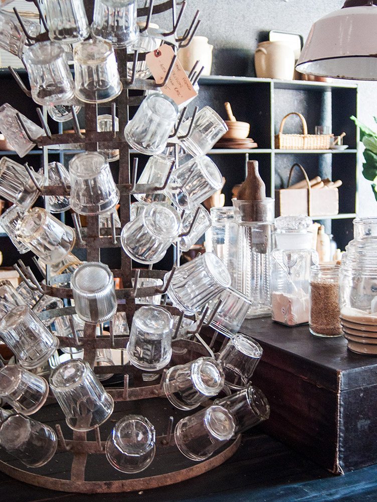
Q: Quick one: how much further out is the wicker basket located at (302, 138) than the cardboard price tag located at (176, 77)?
1: 1.58 meters 2: 2.83 meters
A: 2
Q: Quick one: how much further out is the glass canister located at (292, 270) than the drinking glass located at (80, 395)?
1: 0.70 meters 2: 0.34 meters 3: 0.24 meters 4: 0.49 meters
A: 2
Q: Quick one: how much further out is the point at (376, 226) than the point at (20, 325)?
1: 0.47 meters 2: 0.23 meters 3: 0.11 meters 4: 0.99 meters
A: 2
Q: Looking at this photo, what's the depth of the small glass cup located at (150, 338)?
1: 1.92 meters 2: 0.44 meters 3: 0.72 meters 4: 1.17 meters
A: 4
Q: Find the real distance, not the image one, between the small glass cup located at (150, 338) and the cardboard price tag located at (176, 77).
1: 0.73 meters 2: 0.39 meters 3: 1.36 meters
A: 2
